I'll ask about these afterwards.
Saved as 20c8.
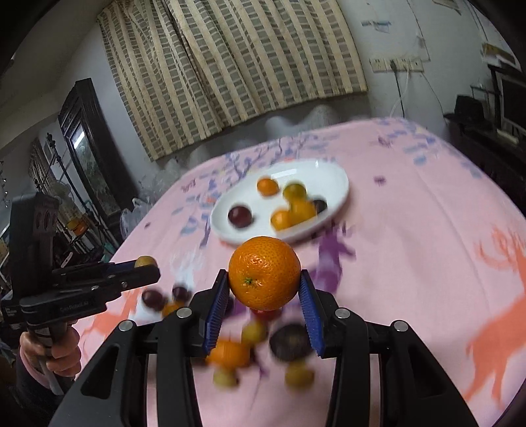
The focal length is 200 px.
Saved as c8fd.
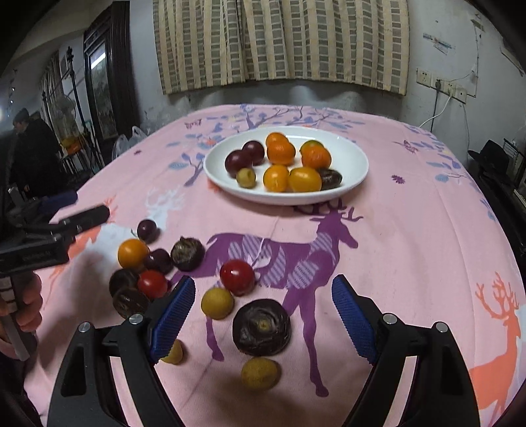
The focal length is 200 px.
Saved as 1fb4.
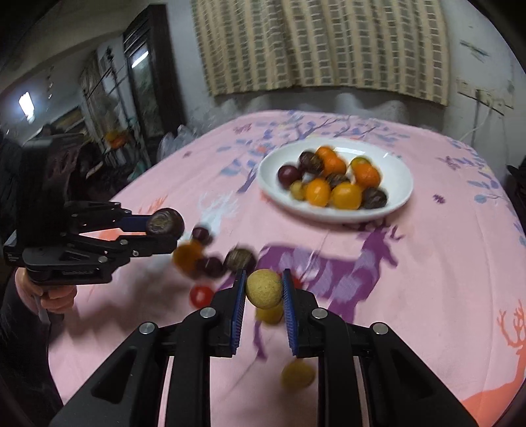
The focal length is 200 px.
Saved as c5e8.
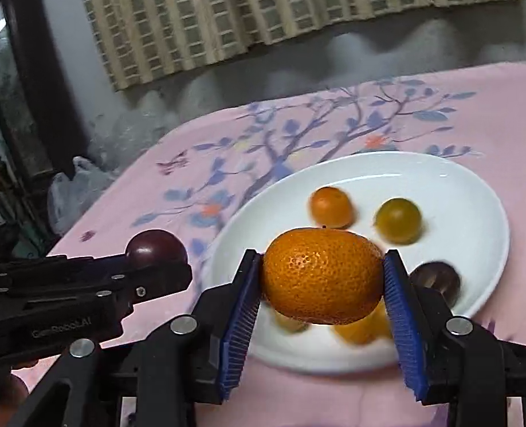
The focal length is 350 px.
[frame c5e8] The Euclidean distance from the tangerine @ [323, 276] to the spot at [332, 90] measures 587 millimetres.
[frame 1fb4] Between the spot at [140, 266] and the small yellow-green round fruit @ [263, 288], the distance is 231 millimetres.
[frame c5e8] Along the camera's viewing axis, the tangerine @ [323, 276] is 106 millimetres out.
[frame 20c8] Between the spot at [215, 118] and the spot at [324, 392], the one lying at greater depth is the spot at [215, 118].
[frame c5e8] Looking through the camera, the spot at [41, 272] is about 186 millimetres away.
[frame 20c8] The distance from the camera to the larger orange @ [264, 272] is 105 millimetres.
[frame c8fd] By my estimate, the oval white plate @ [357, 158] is 289 millimetres from the camera.
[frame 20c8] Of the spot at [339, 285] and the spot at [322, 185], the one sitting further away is the spot at [322, 185].
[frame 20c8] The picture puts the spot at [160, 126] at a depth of 1041 millimetres.
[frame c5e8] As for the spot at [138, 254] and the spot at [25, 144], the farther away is the spot at [25, 144].
